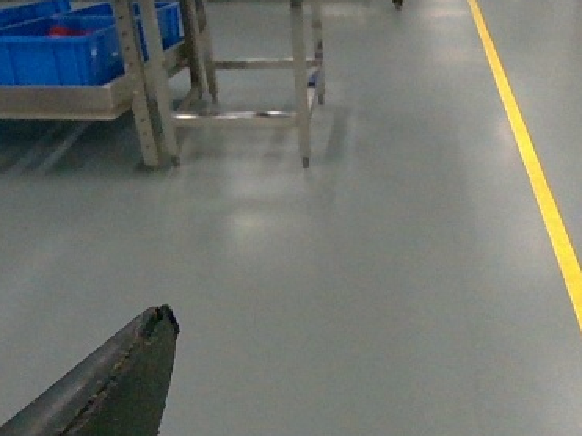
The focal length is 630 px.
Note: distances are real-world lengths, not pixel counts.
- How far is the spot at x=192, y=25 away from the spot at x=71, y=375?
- The distance is about 2.62 m.
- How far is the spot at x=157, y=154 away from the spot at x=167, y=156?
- The distance is about 0.07 m.
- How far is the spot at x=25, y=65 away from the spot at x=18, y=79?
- The distance is about 0.06 m.
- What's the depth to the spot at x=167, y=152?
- Roughly 2.29 m.
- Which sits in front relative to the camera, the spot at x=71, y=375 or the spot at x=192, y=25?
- The spot at x=71, y=375 sits closer.
